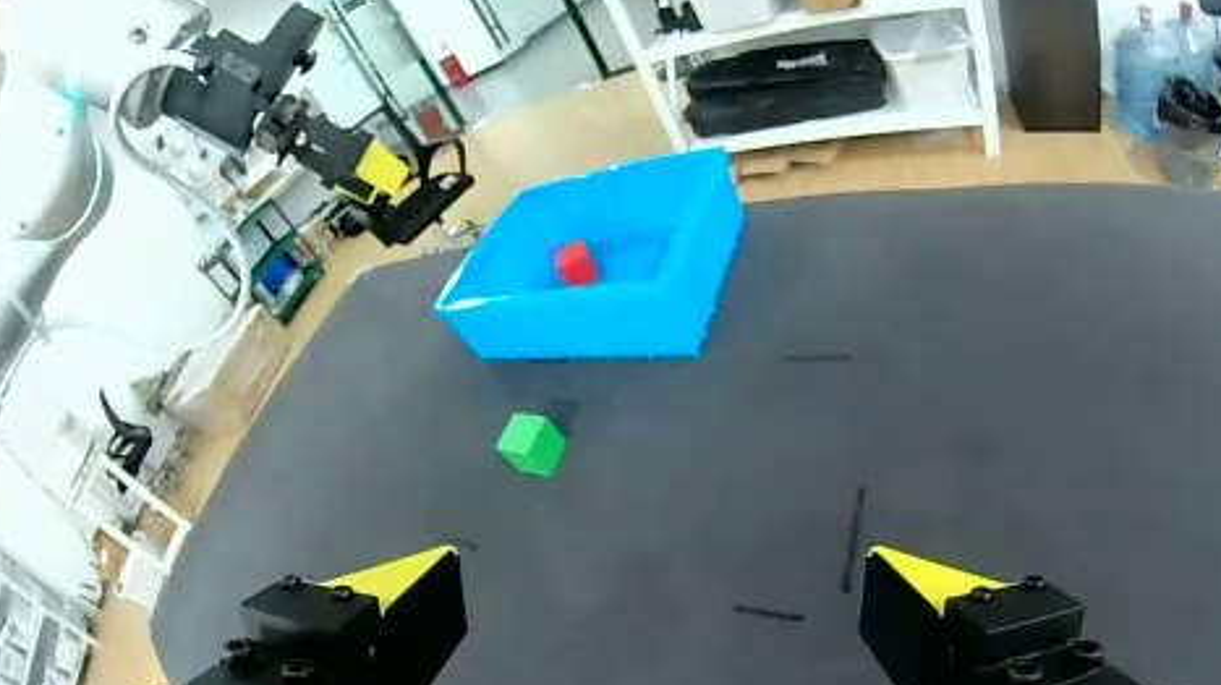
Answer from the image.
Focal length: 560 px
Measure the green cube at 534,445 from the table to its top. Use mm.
27 millimeters.
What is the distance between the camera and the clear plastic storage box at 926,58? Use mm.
1363 millimeters.
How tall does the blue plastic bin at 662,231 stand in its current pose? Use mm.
74 millimeters.
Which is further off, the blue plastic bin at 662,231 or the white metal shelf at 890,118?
The white metal shelf.
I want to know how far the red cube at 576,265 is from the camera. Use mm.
470 millimeters.
